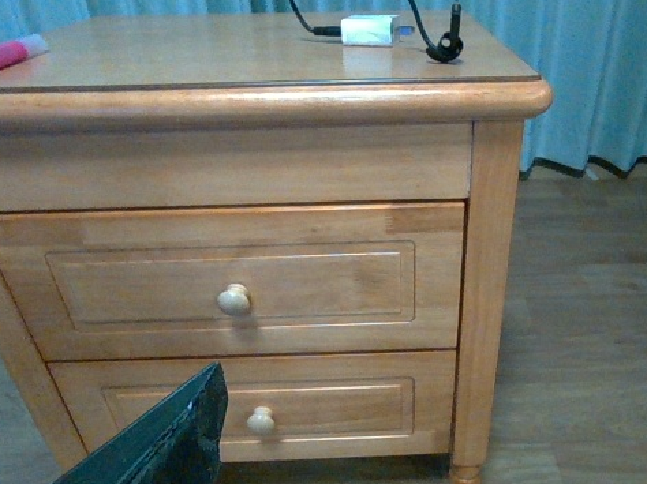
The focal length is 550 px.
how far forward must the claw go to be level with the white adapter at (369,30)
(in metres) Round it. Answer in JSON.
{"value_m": 0.44}
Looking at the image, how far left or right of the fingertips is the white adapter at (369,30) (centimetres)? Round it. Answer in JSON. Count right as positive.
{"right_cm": -3}
